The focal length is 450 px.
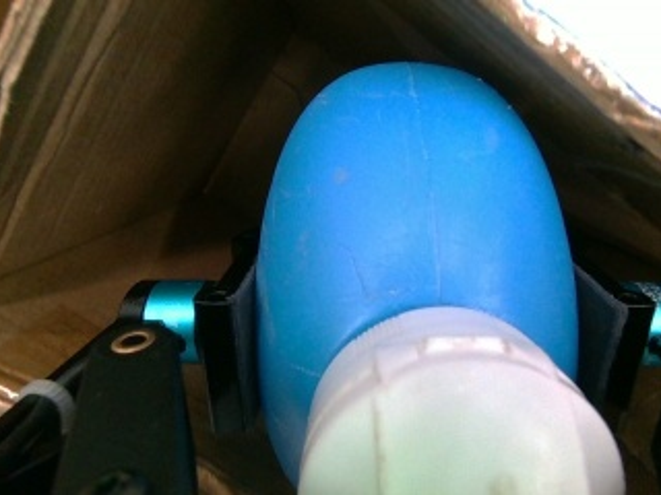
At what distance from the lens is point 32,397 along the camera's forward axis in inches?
2.63

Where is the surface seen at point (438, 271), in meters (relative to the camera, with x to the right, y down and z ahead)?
(0.018, 0.004, 0.073)

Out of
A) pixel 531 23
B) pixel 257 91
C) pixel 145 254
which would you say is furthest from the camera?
pixel 257 91

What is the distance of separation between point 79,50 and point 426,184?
61 millimetres

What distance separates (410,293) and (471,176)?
24 millimetres

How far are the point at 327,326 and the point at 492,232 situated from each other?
33 millimetres

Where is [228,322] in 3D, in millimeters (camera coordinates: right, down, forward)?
(-18, 14, 82)

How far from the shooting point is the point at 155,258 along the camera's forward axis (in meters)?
0.147

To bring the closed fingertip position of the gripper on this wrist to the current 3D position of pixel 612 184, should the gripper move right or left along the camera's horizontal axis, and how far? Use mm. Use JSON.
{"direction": "right", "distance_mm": 44}

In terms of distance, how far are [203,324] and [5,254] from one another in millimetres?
43

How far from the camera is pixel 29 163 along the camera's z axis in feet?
0.261

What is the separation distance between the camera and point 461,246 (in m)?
0.074

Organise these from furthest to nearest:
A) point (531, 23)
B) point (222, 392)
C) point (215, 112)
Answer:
point (215, 112) → point (222, 392) → point (531, 23)

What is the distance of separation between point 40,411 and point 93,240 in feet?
0.243

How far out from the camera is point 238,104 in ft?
0.648

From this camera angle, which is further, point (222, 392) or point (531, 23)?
point (222, 392)

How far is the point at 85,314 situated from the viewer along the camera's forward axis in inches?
3.75

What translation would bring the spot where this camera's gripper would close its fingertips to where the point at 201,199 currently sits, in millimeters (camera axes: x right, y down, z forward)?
(-80, -31, 108)

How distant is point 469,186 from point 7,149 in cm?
7.4

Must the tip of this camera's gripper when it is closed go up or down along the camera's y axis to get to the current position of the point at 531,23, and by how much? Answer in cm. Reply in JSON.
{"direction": "up", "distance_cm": 4.0}

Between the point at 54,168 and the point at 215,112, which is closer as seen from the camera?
the point at 54,168

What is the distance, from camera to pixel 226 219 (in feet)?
0.703

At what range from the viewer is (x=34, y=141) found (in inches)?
3.03

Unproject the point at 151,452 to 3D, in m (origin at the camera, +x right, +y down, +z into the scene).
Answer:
(-0.021, 0.025, 0.055)

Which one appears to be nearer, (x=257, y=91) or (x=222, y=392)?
(x=222, y=392)

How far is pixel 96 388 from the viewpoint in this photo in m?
0.065

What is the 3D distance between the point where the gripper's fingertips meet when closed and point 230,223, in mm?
122
